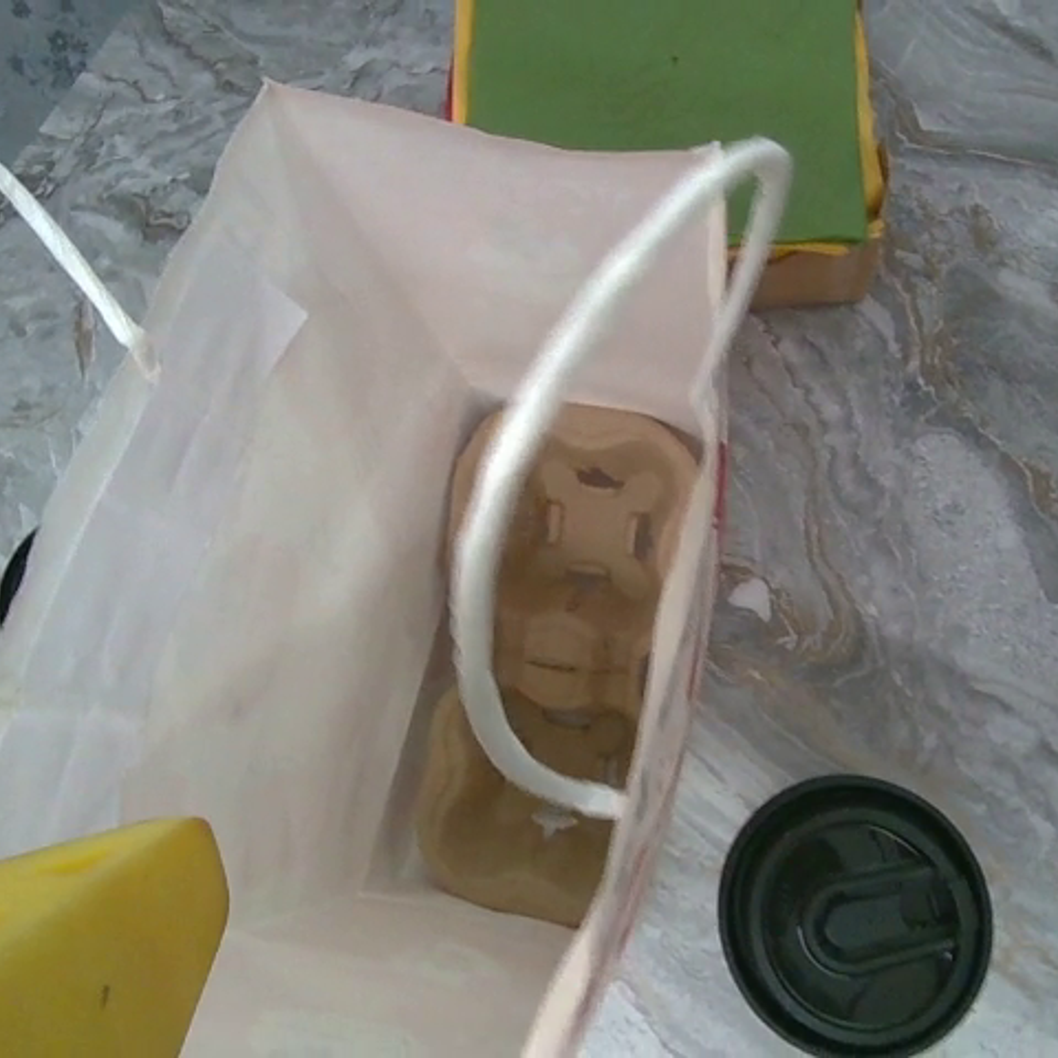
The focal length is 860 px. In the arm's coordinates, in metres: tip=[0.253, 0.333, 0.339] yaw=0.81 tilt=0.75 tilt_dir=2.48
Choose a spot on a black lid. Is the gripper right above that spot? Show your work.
Black lid: pixel (856, 909)
Going straight down, the gripper lands at: (713, 814)
Gap right in the image ≈ 0.046 m
Gap up in the image ≈ -0.028 m
Image right, in the arm's axes = (cos(yaw), sin(yaw)) = (cos(0.81), sin(0.81)) = (0.689, 0.724)
Image up, in the arm's axes = (-sin(yaw), cos(yaw)) = (-0.724, 0.689)
Move = gap right × image right + gap up × image up = 0.046 × (0.689, 0.724) + (-0.028) × (-0.724, 0.689) = (0.052, 0.014) m
New position = tip + move = (0.253, 0.333) + (0.052, 0.014) = (0.305, 0.347) m
Distance to move = √(0.052² + 0.014²) = 0.054 m
Lined up (within 0.02 m)? 0.054 ≥ 0.02, so no
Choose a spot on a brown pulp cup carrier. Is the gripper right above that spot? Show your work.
Brown pulp cup carrier: pixel (556, 662)
Going straight down, the gripper lands at: (713, 814)
Gap right in the image ≈ -0.061 m
Gap up in the image ≈ 0.062 m
Image right, in the arm's axes = (cos(yaw), sin(yaw)) = (cos(0.81), sin(0.81)) = (0.689, 0.724)
Image up, in the arm's axes = (-sin(yaw), cos(yaw)) = (-0.724, 0.689)
Move = gap right × image right + gap up × image up = -0.061 × (0.689, 0.724) + 0.062 × (-0.724, 0.689) = (-0.087, -0.001) m
New position = tip + move = (0.253, 0.333) + (-0.087, -0.001) = (0.166, 0.332) m
Distance to move = √((-0.087)² + (-0.001)²) = 0.087 m
Lined up (within 0.02 m)? 0.087 ≥ 0.02, so no
